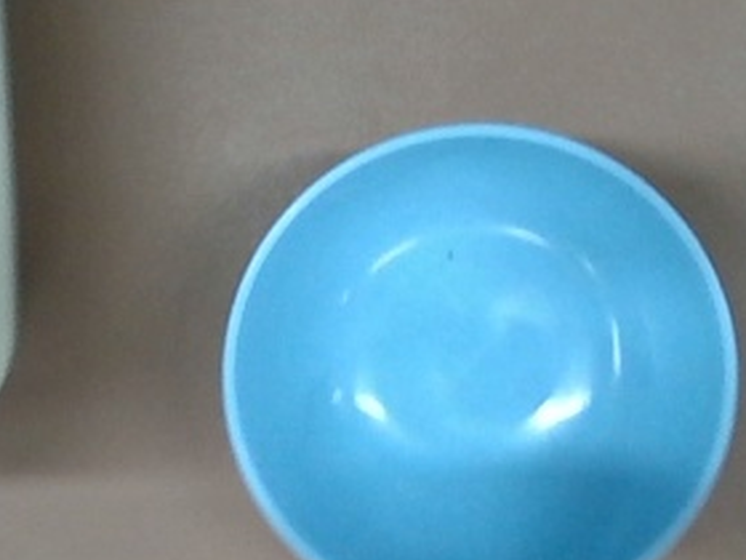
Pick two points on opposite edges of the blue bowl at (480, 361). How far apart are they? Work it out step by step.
Actual span ≈ 13.6 cm
Edge pixels: (225, 377), (736, 377)
Apparent span = 736 - 225 = 511 px
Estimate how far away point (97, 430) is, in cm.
34.2
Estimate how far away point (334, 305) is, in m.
0.309
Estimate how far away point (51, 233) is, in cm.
32.8
